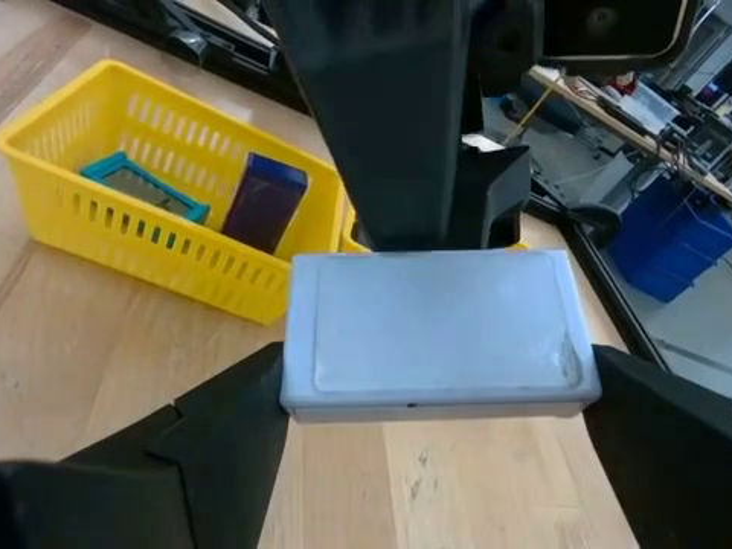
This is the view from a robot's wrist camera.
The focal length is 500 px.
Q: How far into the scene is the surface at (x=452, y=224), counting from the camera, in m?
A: 0.130 meters
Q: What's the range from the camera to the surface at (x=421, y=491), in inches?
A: 9.9 inches
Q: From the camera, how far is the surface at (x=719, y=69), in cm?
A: 430.6 centimeters
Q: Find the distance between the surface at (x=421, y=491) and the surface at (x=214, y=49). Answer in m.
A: 0.394 meters
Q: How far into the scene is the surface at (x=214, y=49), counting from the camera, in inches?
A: 17.2 inches
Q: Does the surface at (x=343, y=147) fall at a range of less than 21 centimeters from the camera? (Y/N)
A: Y
